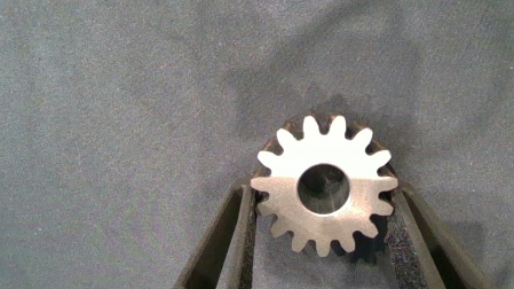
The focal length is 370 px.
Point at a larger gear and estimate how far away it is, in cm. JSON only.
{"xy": [323, 186], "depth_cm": 12.4}
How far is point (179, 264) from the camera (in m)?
0.142
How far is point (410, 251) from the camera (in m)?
0.094
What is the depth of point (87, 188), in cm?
13.5
